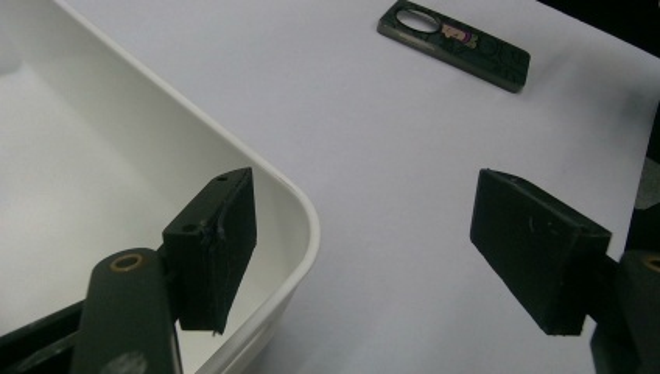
1. Let me check the distance from the surface at (x=50, y=190) to the surface at (x=273, y=139).
13.7 centimeters
2. The surface at (x=603, y=306) — depth?
6.7 centimeters
3. distance from camera to the surface at (x=181, y=187)?
17.4 centimeters
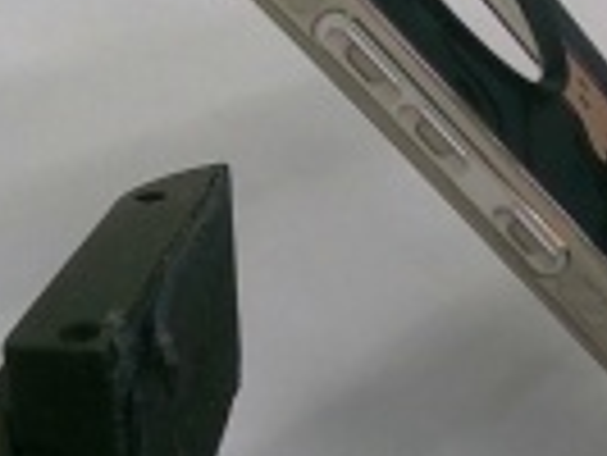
4. Let me check the distance from the surface at (x=335, y=262) to the surface at (x=326, y=376).
3.0 centimeters
5. The surface at (x=98, y=152) — depth?
23.2 centimeters
6. distance from camera to the surface at (x=385, y=243)?
25.6 centimeters
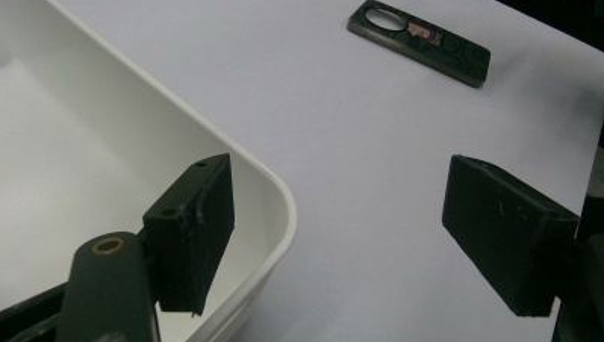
7. Let me check the distance from the surface at (x=324, y=270) to the surface at (x=435, y=209).
10.1 centimeters
8. The surface at (x=259, y=339) — depth?
17.1 centimeters
9. distance from camera to the surface at (x=579, y=288)?
6.3 centimeters
